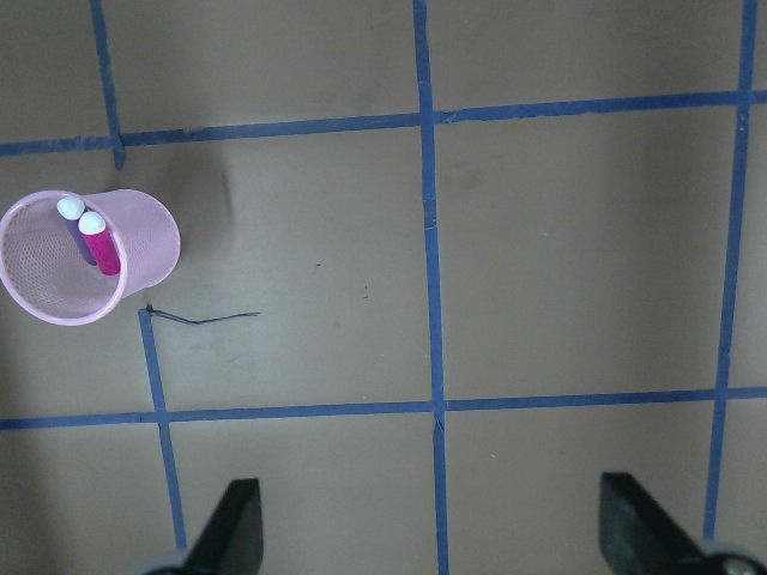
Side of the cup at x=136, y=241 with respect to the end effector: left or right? left
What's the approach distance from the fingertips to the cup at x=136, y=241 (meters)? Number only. 0.231
